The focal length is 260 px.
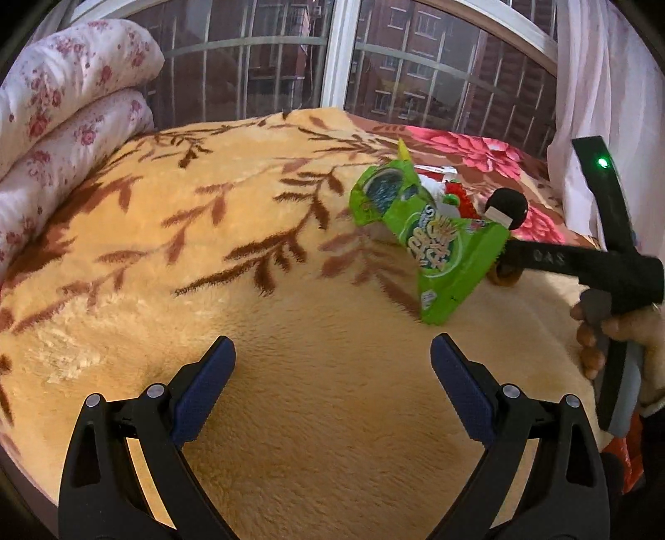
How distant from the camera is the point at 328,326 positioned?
0.475 feet

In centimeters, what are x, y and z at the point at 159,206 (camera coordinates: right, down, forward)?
(-18.7, -6.8, 22.1)

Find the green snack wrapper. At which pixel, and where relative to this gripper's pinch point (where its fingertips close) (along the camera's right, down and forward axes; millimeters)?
[437, 241], offset (62, -52, 14)

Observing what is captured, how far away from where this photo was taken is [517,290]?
212 millimetres

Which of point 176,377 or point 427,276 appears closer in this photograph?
point 176,377

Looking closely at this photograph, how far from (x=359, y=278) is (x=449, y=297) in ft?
0.235

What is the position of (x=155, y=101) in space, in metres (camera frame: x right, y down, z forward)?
(-0.555, -0.523, 0.513)

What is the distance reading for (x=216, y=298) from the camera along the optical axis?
0.149 meters

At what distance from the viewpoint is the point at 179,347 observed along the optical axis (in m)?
0.114

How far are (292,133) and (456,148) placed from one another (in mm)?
396

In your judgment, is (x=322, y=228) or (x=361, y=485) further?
(x=322, y=228)

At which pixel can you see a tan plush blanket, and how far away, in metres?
(291,416), 0.100 metres

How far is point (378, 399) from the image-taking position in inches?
4.37

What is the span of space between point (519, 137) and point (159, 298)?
1.092m

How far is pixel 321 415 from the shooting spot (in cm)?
10.2

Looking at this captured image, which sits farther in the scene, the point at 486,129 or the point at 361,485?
the point at 486,129

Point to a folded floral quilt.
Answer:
(62, 116)

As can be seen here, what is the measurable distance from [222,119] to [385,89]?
48.5 centimetres

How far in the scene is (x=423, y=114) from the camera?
646 mm

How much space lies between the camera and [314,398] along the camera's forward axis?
0.355ft
